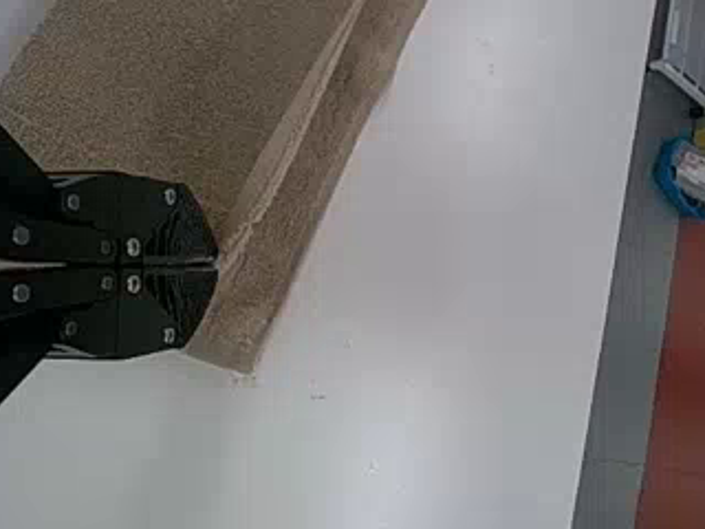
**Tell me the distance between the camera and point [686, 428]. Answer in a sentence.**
It's 189.1 centimeters away.

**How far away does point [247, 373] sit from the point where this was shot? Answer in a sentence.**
That's 28.3 centimeters.

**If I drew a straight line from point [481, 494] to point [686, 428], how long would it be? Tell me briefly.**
Best guess: 205.3 centimeters.

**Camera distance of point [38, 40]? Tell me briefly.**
Approximately 23.9 centimeters.

